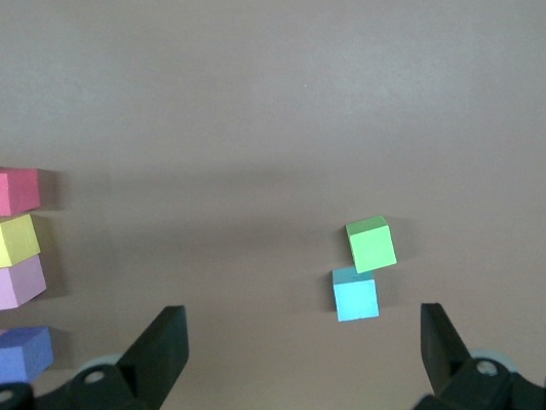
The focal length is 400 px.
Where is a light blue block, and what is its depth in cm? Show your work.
Pixel: (354, 289)
Edge pixels: (351, 267), (358, 319)
Apparent size = √((358 - 351)² + (319 - 267)²) = 52 px
Actual size ≈ 7.7 cm
Distance from the camera = focal length × actual size / apparent size = 400 × 7.7 / 52 = 59.2 cm
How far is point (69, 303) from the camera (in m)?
0.630
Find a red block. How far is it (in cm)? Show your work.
Pixel: (18, 183)
Edge pixels: (20, 169), (20, 213)
Apparent size = 213 - 169 = 44 px
Actual size ≈ 6.4 cm
Distance from the camera = focal length × actual size / apparent size = 400 × 6.4 / 44 = 58.2 cm
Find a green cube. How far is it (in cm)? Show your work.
Pixel: (371, 239)
Edge pixels: (365, 220), (377, 268)
Apparent size = √((377 - 365)² + (268 - 220)²) = 49 px
Actual size ≈ 7.2 cm
Distance from the camera = focal length × actual size / apparent size = 400 × 7.2 / 49 = 58.8 cm
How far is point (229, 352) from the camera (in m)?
0.649
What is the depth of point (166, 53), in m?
0.585
